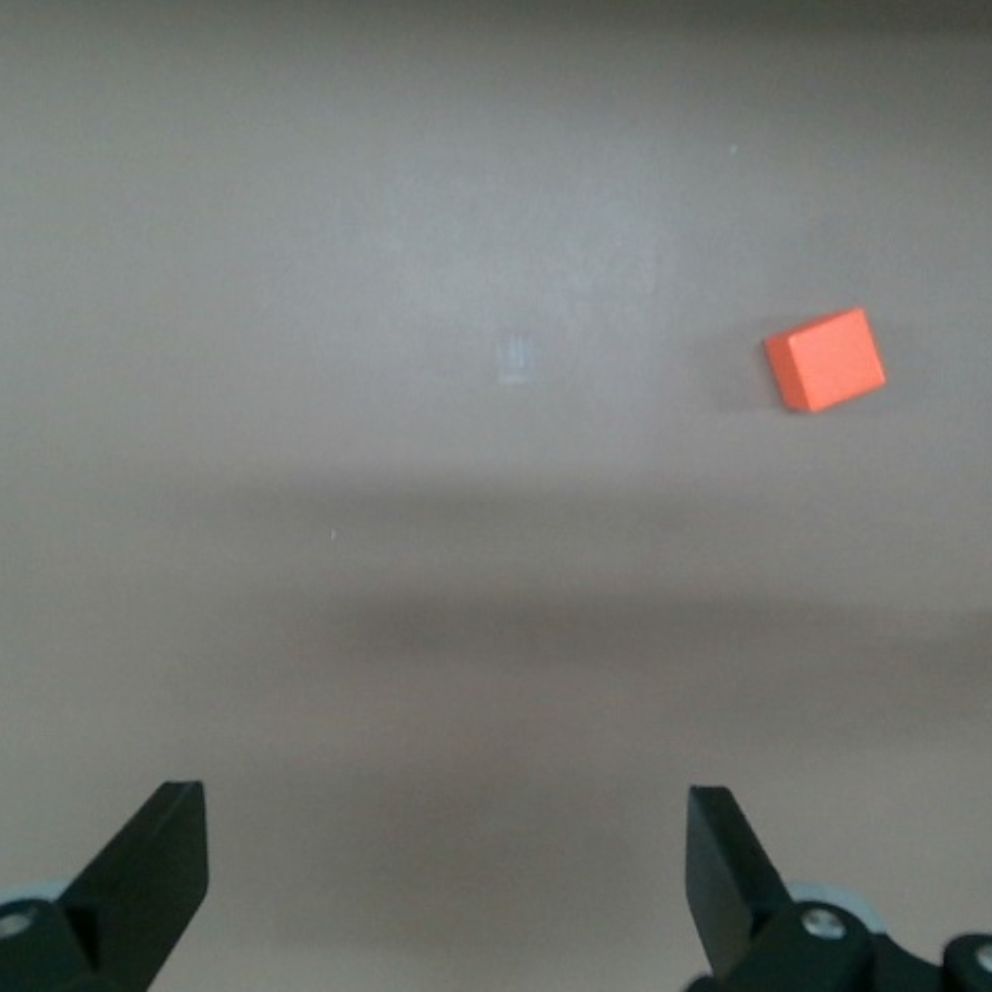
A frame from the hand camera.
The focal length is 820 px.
Relative to the jaws, the side-to-side position of the lighter orange-red cube near <824, 359> is 20.7 cm to the right.
In gripper coordinates, the vertical delta from the gripper's pointing axis to the lighter orange-red cube near <824, 359> is 11.5 cm up.
Looking through the camera, the lighter orange-red cube near <824, 359> is about 49.6 cm away.
